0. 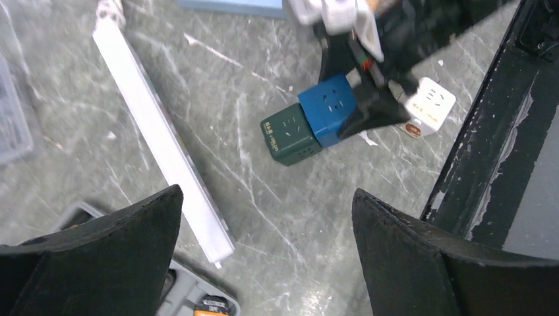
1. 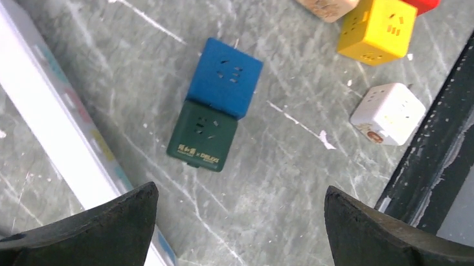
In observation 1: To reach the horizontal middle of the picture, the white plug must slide left.
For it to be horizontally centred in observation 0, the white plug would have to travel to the left.
